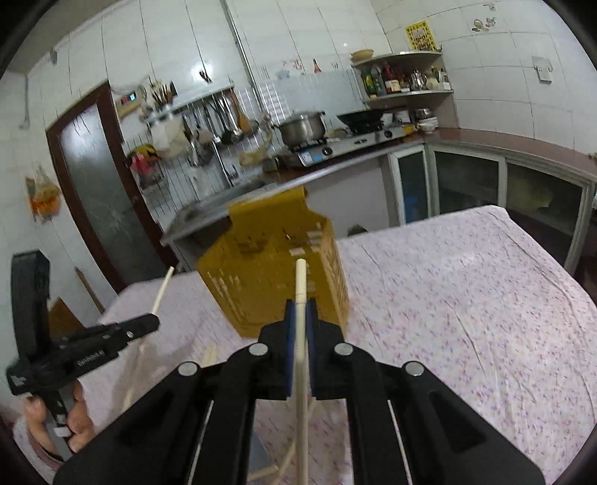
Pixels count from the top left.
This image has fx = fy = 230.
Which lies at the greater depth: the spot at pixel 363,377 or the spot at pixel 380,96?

the spot at pixel 380,96

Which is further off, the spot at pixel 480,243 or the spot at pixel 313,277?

the spot at pixel 480,243

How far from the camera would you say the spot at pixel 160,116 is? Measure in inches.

40.1 in

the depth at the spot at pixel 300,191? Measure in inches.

10.2 in

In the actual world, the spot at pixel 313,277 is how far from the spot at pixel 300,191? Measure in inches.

4.0 in

